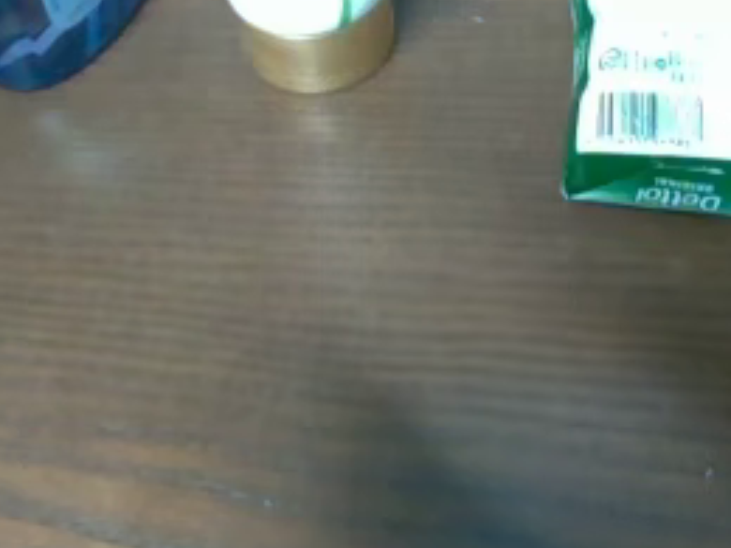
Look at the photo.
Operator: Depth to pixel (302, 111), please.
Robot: 10.5 inches
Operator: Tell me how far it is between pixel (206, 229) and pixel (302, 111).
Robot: 1.9 inches
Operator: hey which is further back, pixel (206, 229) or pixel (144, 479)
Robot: pixel (206, 229)
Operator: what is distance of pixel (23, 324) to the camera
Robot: 9.4 inches
